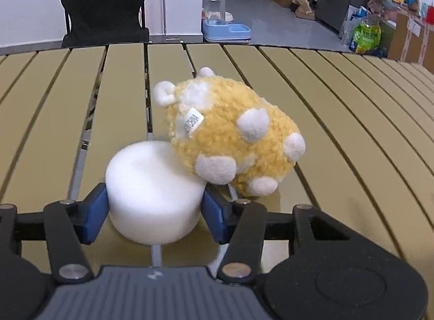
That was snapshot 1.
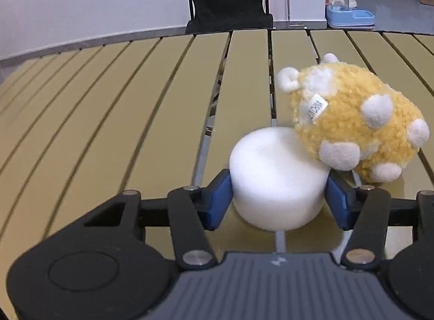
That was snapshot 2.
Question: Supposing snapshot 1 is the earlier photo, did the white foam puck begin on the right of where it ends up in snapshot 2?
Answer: no

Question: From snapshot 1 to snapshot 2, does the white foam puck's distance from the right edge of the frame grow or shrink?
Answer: shrink

